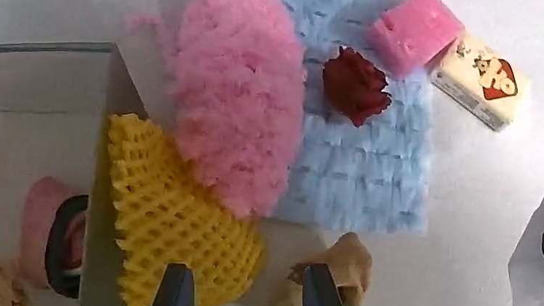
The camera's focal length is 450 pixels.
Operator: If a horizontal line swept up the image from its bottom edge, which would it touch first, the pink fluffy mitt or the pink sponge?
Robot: the pink fluffy mitt
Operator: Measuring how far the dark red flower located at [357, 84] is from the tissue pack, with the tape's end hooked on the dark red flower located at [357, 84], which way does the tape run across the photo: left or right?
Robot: right
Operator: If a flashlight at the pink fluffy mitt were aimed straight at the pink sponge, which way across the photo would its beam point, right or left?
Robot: right
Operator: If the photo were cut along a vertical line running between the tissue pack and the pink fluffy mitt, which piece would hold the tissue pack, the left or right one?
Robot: right
